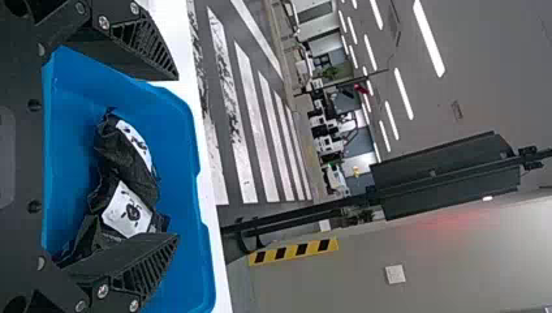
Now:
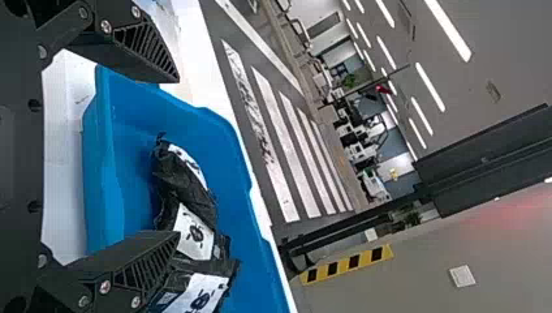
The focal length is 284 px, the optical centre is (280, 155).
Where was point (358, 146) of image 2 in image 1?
[327, 139]
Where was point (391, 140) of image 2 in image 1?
[359, 138]
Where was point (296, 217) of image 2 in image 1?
[254, 199]
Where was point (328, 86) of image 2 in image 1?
[309, 75]
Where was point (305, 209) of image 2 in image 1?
[264, 192]
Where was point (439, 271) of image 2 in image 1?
[376, 268]
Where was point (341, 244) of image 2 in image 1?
[294, 231]
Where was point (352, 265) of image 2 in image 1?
[299, 252]
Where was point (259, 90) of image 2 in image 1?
[238, 66]
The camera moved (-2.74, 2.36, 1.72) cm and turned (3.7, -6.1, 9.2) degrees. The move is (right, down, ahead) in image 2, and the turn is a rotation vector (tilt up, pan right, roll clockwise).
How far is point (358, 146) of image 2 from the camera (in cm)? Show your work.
Same point in image 1: (327, 139)
Lens distortion: small
With the camera's turn undone = (327, 139) rotated by (-3.7, 6.1, -9.2) degrees = (357, 147)
Disparity in x = 357 - 358 = -1 px, too small to triangulate
Depth: about 950.8 cm
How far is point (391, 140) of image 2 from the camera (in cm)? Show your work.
Same point in image 1: (359, 138)
Lens distortion: small
With the camera's turn undone = (359, 138) rotated by (-3.7, 6.1, -9.2) degrees = (390, 141)
Disparity in x = 390 - 391 = -1 px, too small to triangulate
Depth: about 949.0 cm
